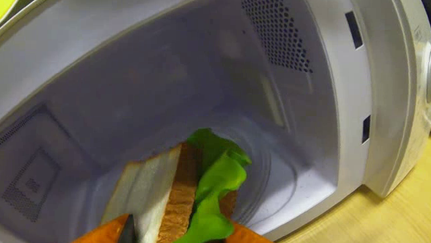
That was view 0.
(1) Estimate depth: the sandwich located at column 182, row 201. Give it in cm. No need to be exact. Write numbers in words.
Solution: Eleven centimetres
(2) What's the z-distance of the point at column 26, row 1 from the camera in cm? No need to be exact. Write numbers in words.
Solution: Twenty-three centimetres
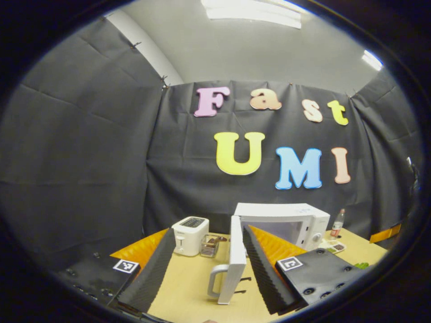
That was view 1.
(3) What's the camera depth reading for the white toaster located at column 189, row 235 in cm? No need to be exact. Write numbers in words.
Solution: Fifty-four centimetres
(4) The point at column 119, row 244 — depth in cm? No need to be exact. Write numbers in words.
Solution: Sixty-one centimetres
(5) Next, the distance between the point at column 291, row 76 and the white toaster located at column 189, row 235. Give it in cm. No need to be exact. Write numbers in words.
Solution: Three hundred four centimetres
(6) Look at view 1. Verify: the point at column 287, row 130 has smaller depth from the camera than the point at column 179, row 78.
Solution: Yep
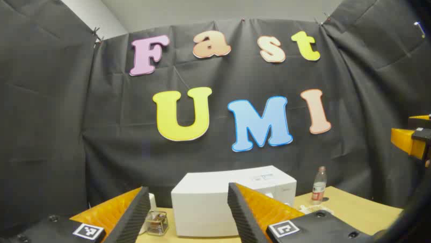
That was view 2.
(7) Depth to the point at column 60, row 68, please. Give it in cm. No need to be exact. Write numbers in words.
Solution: Seventy centimetres
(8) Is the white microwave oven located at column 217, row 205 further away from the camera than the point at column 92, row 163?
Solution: Nope
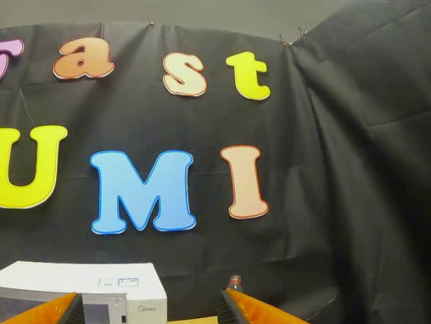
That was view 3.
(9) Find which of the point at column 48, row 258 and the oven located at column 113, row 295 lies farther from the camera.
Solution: The point at column 48, row 258
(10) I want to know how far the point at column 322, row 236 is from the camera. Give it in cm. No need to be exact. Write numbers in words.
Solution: One hundred one centimetres
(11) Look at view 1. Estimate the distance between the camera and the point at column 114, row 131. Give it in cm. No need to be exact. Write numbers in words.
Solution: Seventy-two centimetres
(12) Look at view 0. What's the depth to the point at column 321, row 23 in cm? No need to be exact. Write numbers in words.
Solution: Nine centimetres
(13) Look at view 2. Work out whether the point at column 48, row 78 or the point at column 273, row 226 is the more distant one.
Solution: The point at column 48, row 78
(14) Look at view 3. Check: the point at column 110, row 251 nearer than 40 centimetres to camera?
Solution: Nope
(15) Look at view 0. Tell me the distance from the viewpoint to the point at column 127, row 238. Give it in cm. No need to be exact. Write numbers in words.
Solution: Nine centimetres
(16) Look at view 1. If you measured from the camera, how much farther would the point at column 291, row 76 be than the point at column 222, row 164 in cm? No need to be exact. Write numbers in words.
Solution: One hundred centimetres
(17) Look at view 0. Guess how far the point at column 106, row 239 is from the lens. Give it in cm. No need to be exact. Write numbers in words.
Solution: Eight centimetres
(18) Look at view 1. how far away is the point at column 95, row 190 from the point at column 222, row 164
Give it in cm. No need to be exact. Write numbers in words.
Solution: Eighty-two centimetres
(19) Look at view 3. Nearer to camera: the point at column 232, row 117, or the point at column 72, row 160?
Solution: The point at column 72, row 160
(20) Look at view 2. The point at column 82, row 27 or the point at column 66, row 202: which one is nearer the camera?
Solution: The point at column 66, row 202
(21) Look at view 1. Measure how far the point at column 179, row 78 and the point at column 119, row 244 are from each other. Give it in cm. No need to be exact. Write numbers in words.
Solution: Three hundred twenty-three centimetres
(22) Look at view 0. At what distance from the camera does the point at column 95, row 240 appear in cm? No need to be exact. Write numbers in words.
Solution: Eight centimetres
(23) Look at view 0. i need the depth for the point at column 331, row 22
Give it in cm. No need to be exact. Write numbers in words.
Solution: Nine centimetres
